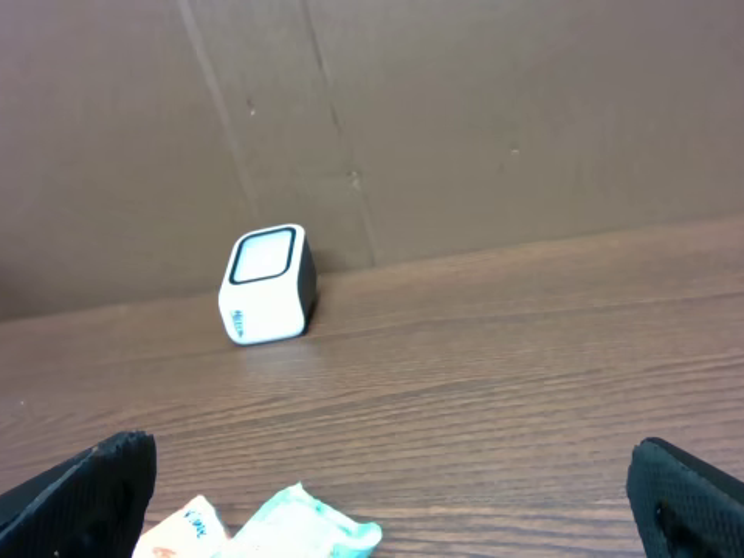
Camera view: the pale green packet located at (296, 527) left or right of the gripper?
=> Left.
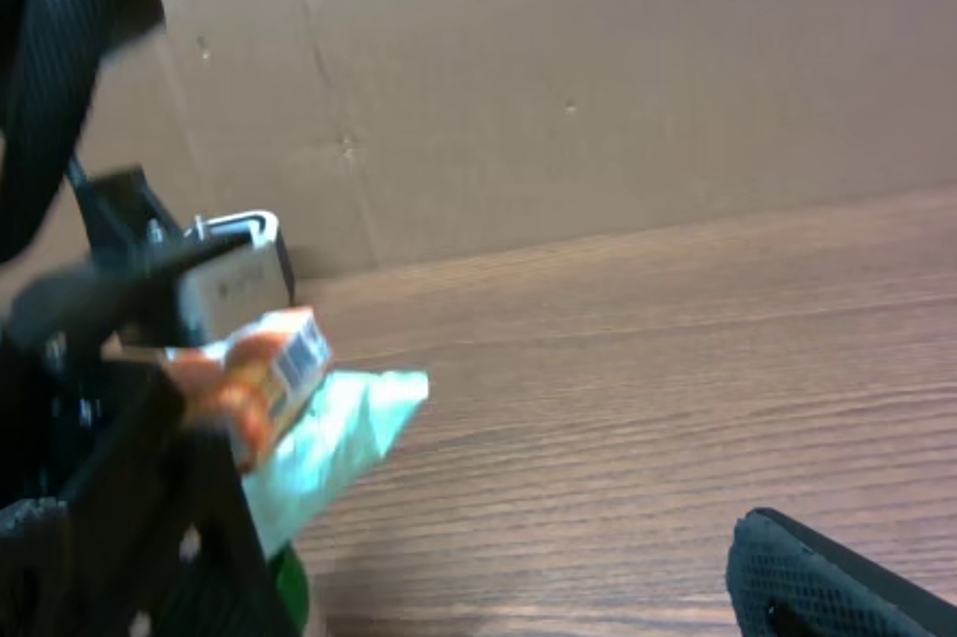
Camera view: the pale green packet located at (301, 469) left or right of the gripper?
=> Left.
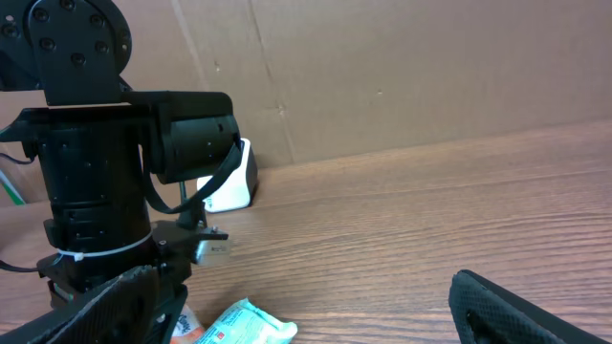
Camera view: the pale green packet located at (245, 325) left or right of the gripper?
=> Left.
